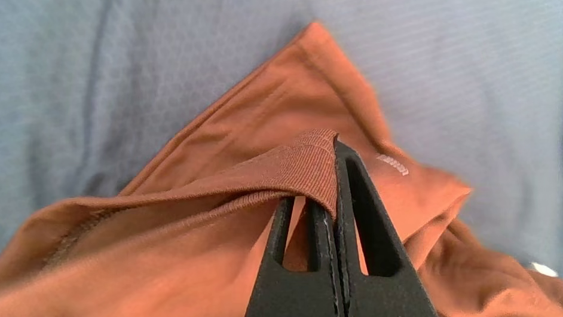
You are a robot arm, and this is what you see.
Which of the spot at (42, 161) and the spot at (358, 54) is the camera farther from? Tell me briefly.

Probably the spot at (358, 54).

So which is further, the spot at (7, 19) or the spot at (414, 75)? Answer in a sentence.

That's the spot at (414, 75).

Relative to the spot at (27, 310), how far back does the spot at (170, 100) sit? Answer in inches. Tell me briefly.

Approximately 1.9 inches.

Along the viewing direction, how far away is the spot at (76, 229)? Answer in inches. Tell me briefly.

Depth: 8.0 inches.

